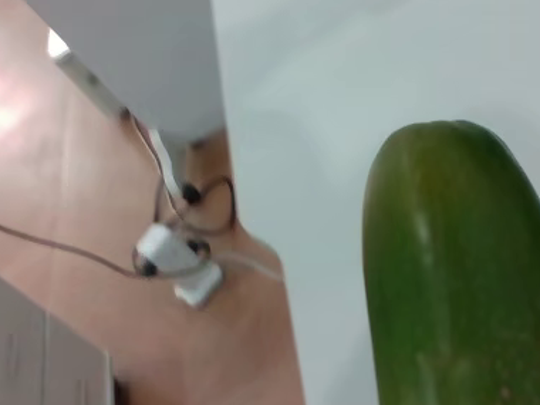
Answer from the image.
### Check which of point 85,84 and point 97,350 is farther from the camera.
point 85,84

### From the camera, how far is point 71,134 (m)?
2.45

### Measured from the camera, is point 164,320 farther than point 115,178? True or false?
False.

### distance from point 56,57 to point 85,84 (m)?
0.10

### Give me the range from the camera to point 56,57. Answer in m.
2.07

### What's the depth to point 34,31 (m)?
3.07

